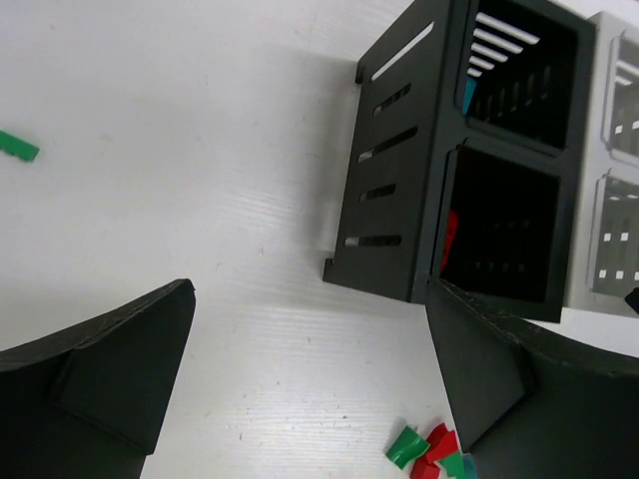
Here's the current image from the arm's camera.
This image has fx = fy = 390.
pixel (x=144, y=439) distance from viewpoint (inches) = 4.4
direct distance pixel (x=562, y=94)–pixel (x=352, y=333) (inches) = 8.9
viewer distance to pixel (x=356, y=374) (inches) = 12.9
Distance (pixel (x=144, y=439), pixel (x=356, y=374)) (inches) = 9.4
